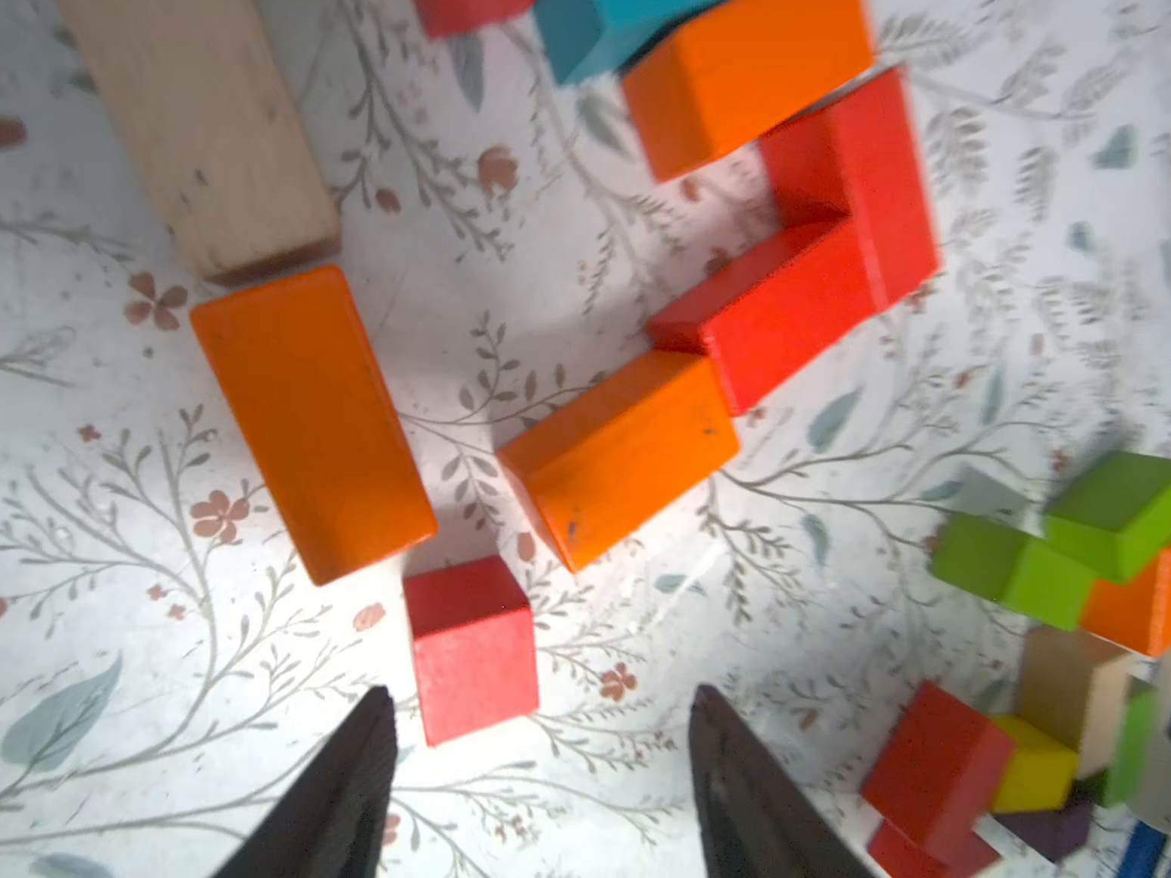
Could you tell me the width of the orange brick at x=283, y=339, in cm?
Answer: 2.9 centimeters
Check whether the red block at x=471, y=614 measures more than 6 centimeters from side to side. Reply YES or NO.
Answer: NO
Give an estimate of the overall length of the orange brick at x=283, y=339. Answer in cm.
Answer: 5.8 centimeters
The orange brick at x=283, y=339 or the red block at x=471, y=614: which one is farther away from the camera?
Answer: the red block
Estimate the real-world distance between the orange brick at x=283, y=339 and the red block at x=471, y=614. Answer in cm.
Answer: 7.4 centimeters
